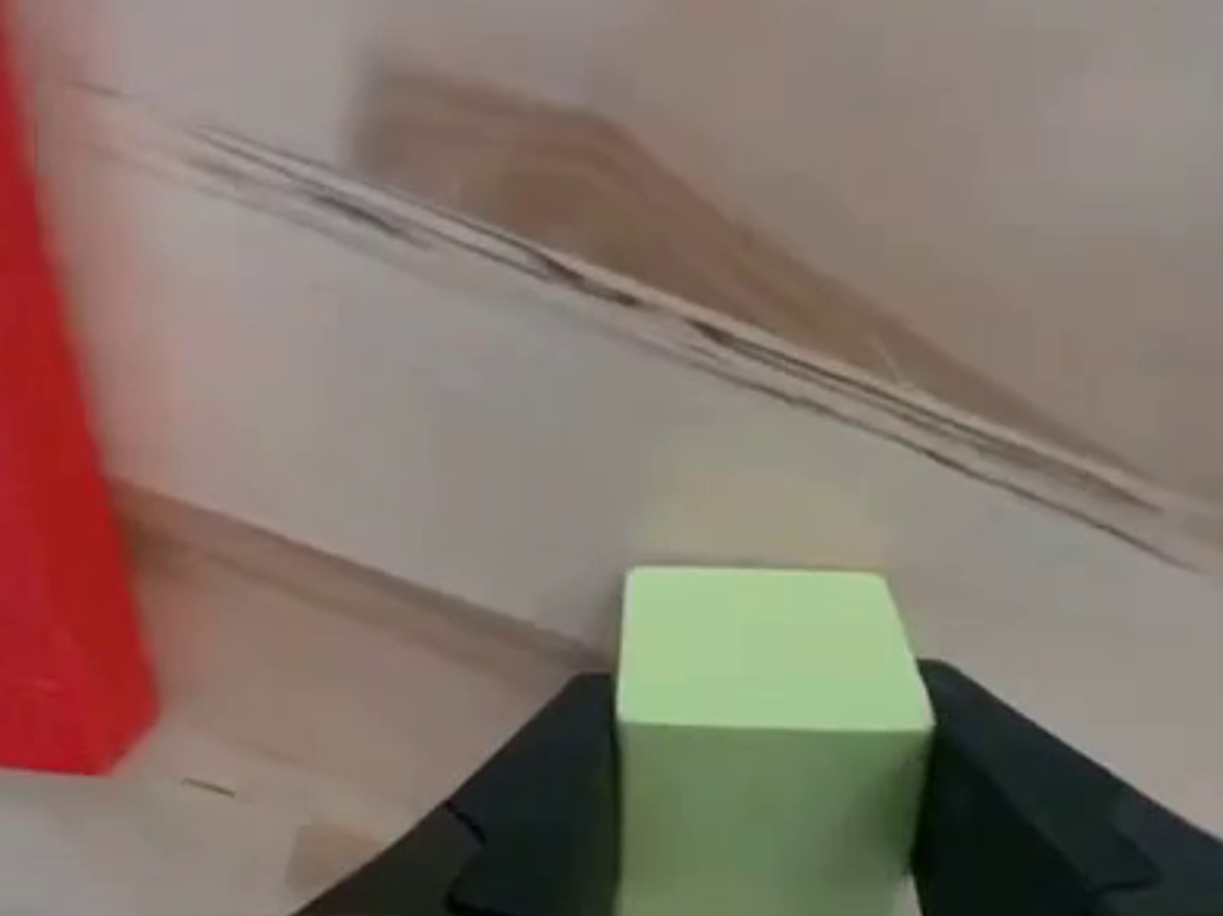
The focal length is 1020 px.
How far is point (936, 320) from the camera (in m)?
0.105
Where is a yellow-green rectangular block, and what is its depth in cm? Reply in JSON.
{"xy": [771, 695], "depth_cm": 9.5}
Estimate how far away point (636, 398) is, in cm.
11.1
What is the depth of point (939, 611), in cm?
12.1
